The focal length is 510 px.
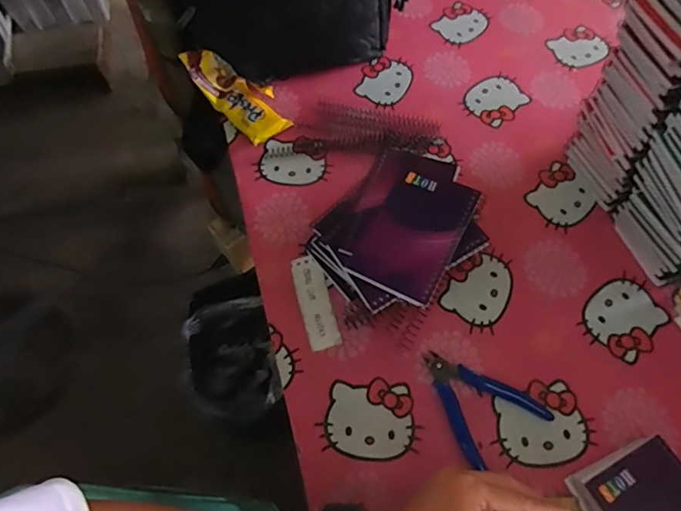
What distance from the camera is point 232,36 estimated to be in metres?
0.62

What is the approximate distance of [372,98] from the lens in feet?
2.18

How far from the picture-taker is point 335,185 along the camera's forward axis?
59.9 centimetres

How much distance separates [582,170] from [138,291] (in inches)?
48.82

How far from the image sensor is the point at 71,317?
1.41 m

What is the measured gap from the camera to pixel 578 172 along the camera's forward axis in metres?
0.58

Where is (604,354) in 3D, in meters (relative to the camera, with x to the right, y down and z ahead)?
(0.255, 0.096, 0.468)

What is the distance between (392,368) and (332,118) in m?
0.33

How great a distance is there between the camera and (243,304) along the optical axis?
1.11m

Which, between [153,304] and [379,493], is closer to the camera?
[379,493]

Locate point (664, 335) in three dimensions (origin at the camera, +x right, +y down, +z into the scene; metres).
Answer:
(0.317, 0.079, 0.471)

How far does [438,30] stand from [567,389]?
52.1cm

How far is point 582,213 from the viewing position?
55.1 centimetres

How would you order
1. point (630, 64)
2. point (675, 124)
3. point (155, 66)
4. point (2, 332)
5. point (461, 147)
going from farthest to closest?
point (2, 332) > point (155, 66) > point (461, 147) > point (630, 64) > point (675, 124)

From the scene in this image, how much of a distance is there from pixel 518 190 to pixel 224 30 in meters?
0.39

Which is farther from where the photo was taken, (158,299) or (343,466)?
(158,299)

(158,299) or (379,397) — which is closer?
(379,397)

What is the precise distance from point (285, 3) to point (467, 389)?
1.564 feet

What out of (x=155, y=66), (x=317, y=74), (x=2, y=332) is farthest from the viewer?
(x=2, y=332)

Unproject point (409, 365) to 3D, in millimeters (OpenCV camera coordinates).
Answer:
(67, 106, 477)

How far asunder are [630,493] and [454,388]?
163 millimetres

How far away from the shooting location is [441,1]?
754 millimetres

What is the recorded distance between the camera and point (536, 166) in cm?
59.0
